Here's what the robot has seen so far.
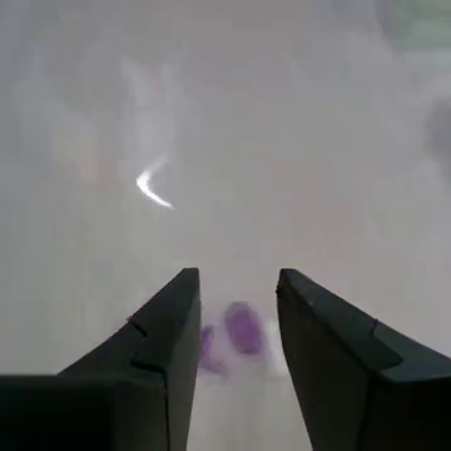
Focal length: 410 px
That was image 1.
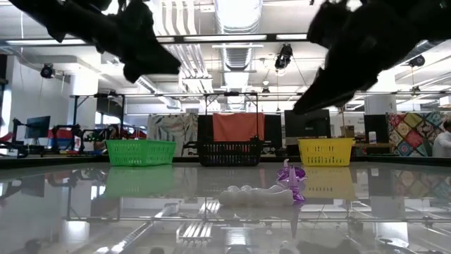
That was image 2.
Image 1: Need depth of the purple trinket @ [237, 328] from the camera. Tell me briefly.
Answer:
Around 186 mm.
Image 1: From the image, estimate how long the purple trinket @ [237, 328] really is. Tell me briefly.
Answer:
Estimated 24 mm.
